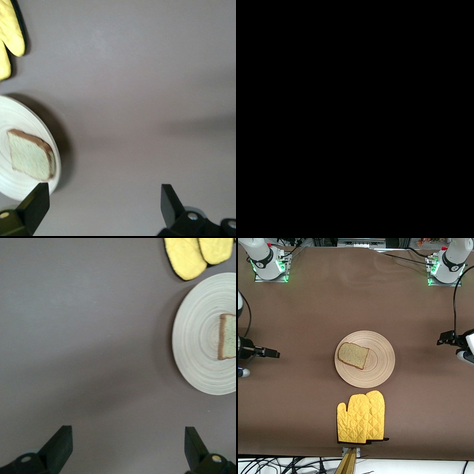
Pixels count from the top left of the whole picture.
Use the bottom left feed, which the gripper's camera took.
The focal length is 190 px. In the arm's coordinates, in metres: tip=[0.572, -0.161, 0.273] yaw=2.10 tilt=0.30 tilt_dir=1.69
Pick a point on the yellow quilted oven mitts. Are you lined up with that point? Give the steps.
Yellow quilted oven mitts: pixel (199, 253)
Spot straight below the gripper: (102, 362)
Gap right in the image ≈ 0.229 m
Gap up in the image ≈ 0.237 m
Image right, in the arm's axes = (cos(yaw), sin(yaw)) = (cos(2.10), sin(2.10)) = (-0.505, 0.863)
Image up, in the arm's axes = (-sin(yaw), cos(yaw)) = (-0.863, -0.505)
Move = gap right × image right + gap up × image up = 0.229 × (-0.505, 0.863) + 0.237 × (-0.863, -0.505) = (-0.320, 0.078) m
Target = tip + move = (0.572, -0.161) + (-0.320, 0.078) = (0.252, -0.083) m
Distance to move = √((-0.320)² + 0.078²) = 0.329 m
Lined up (within 0.02 m)? 0.329 ≥ 0.02, so no
